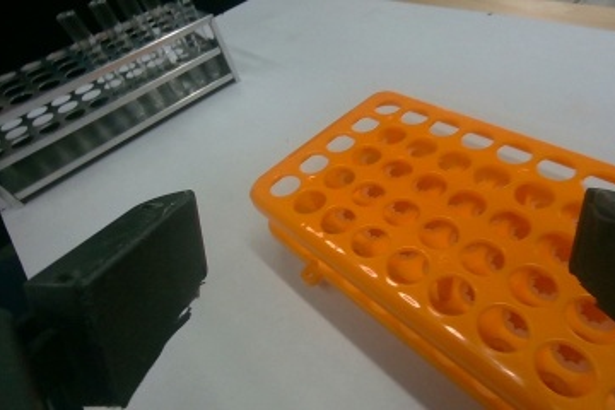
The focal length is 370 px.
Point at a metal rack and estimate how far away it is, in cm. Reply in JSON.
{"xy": [79, 99], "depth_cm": 35.1}
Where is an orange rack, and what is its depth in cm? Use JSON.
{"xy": [422, 202], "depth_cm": 18.4}
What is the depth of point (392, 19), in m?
0.465
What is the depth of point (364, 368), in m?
0.183
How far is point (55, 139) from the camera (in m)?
0.324
